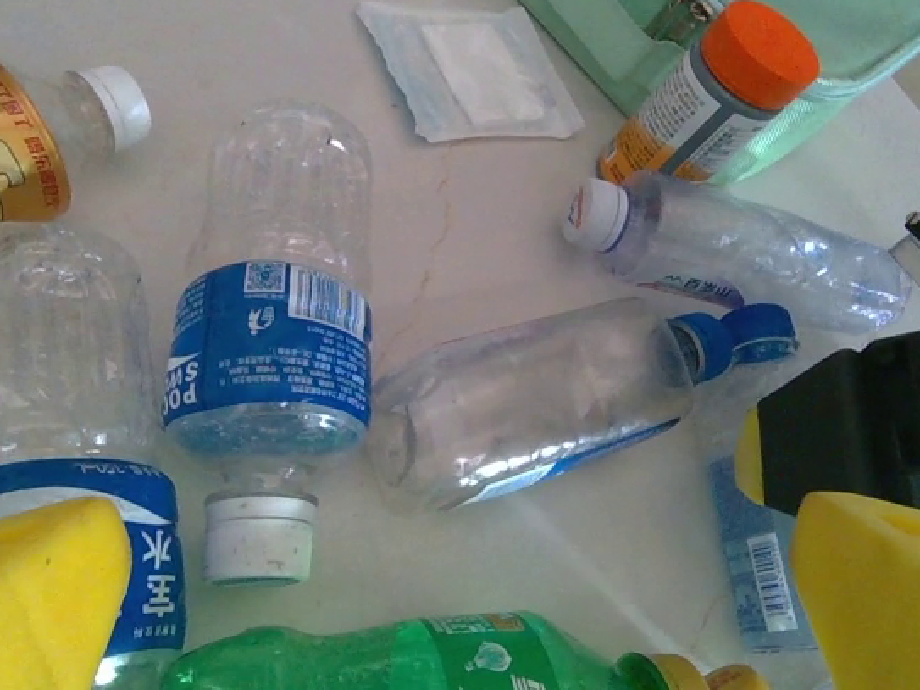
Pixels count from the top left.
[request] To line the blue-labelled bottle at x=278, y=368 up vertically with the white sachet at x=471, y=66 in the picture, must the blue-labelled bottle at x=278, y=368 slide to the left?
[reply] no
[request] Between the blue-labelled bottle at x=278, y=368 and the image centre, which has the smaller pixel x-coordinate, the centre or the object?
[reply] the object
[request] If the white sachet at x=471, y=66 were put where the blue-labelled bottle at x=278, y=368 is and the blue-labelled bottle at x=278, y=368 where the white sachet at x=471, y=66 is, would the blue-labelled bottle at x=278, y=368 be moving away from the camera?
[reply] yes
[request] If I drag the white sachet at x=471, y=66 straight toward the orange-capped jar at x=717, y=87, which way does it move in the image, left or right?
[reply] right
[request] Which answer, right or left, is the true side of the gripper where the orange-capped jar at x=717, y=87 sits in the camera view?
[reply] right
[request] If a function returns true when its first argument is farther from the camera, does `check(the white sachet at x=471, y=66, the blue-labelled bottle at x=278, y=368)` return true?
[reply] yes
